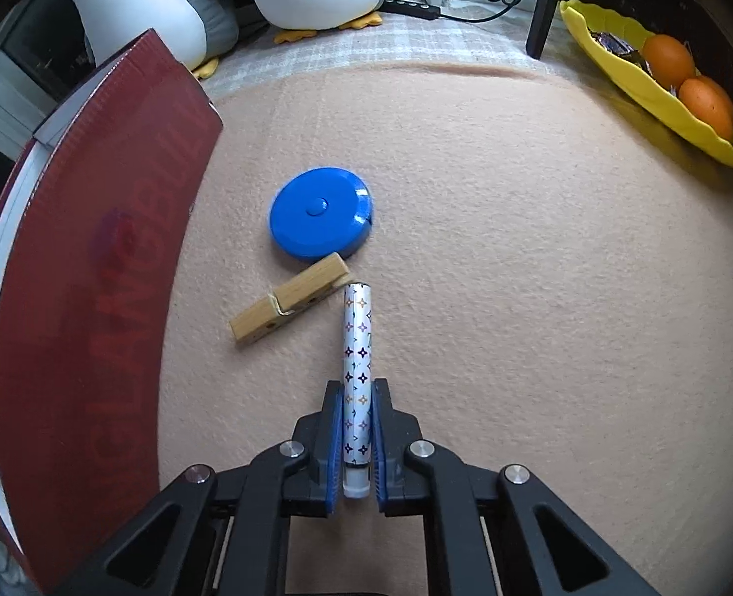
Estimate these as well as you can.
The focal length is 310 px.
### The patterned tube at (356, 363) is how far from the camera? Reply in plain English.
113mm from the camera.

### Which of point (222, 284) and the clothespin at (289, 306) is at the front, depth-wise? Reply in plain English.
The clothespin at (289, 306) is the nearer one.

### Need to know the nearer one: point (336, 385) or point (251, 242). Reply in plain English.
Pretty sure it's point (336, 385).

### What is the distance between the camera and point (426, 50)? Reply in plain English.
Looks like 185mm.

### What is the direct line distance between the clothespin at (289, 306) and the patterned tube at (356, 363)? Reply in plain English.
I'd say 39mm.

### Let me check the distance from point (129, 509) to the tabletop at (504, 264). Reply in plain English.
Estimated: 232mm.

